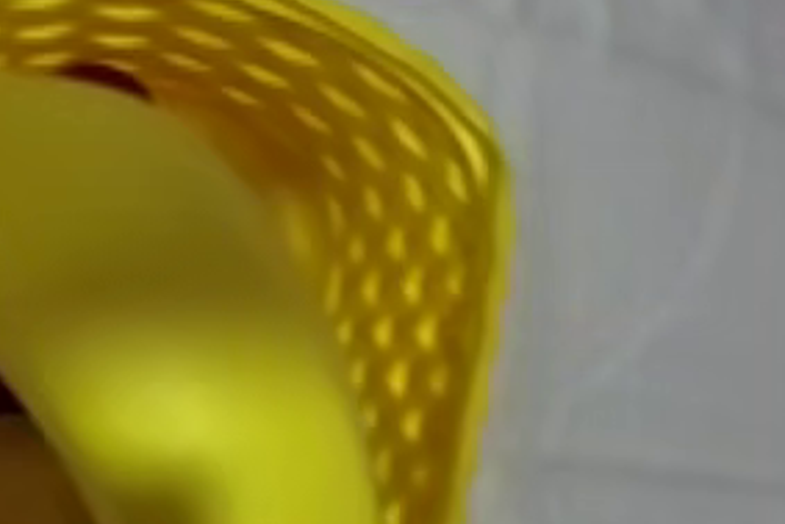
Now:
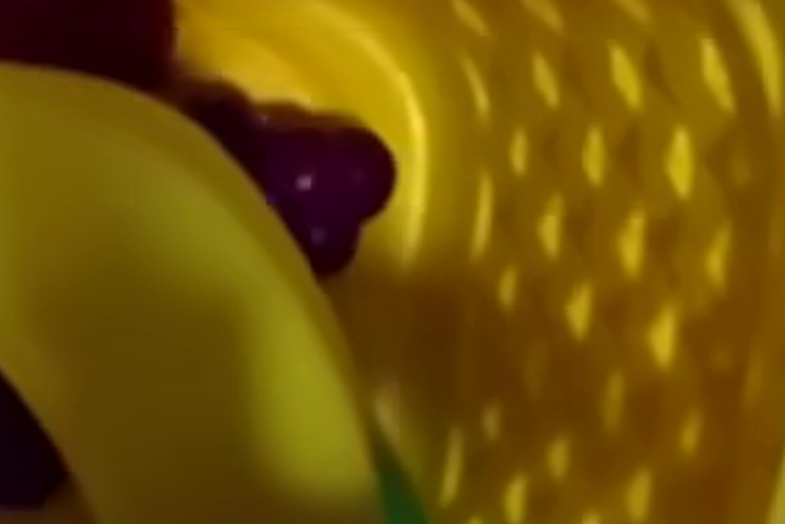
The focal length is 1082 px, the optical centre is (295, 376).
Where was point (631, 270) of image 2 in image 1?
[413, 304]
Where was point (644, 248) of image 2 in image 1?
[420, 289]
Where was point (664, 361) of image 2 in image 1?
[428, 350]
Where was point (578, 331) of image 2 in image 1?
[384, 347]
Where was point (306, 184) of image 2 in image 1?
hidden
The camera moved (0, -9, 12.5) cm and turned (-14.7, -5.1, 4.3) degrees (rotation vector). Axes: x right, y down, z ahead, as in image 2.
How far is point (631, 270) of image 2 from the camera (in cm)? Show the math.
In image 1: (413, 304)
Lens distortion: too large to triangulate
Estimated depth ~ 18.5 cm
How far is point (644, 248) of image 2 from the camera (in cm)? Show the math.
In image 1: (420, 289)
Lens distortion: too large to triangulate
Estimated depth ~ 18.1 cm
